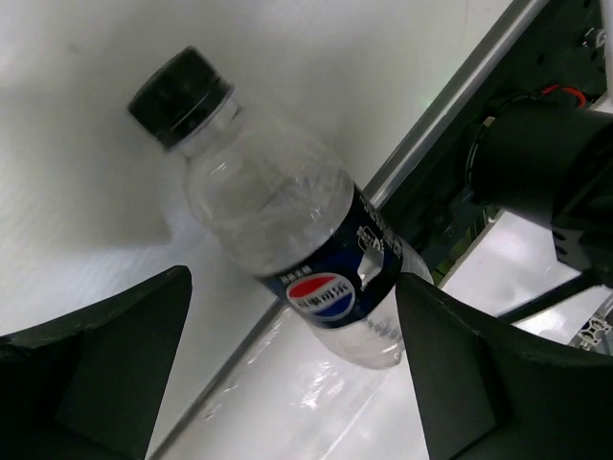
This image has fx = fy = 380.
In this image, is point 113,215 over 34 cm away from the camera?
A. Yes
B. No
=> B. No
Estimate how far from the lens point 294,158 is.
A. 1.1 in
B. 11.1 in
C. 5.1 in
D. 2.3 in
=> C. 5.1 in
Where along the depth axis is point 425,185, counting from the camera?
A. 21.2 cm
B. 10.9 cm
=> A. 21.2 cm
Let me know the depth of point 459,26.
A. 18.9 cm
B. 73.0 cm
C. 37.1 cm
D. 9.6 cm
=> A. 18.9 cm
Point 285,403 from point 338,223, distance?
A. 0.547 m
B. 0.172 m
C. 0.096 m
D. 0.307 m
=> B. 0.172 m
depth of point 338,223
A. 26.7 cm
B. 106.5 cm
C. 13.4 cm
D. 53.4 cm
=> C. 13.4 cm
